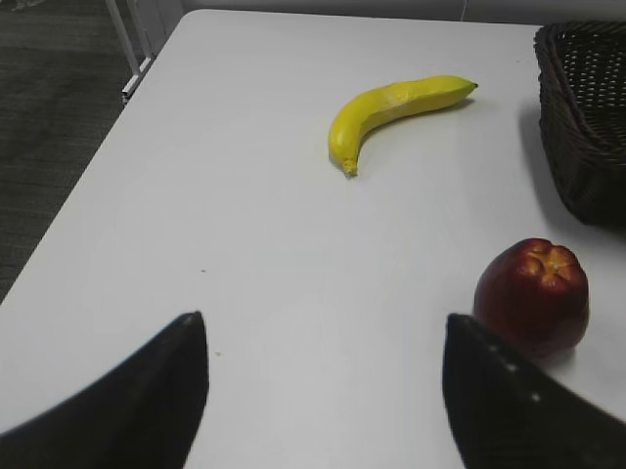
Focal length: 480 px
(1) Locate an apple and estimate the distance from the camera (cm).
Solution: 532,294, 30.7 cm
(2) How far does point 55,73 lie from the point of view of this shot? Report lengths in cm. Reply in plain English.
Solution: 180.3 cm.
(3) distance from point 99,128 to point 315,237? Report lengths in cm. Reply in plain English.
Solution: I get 142.5 cm.
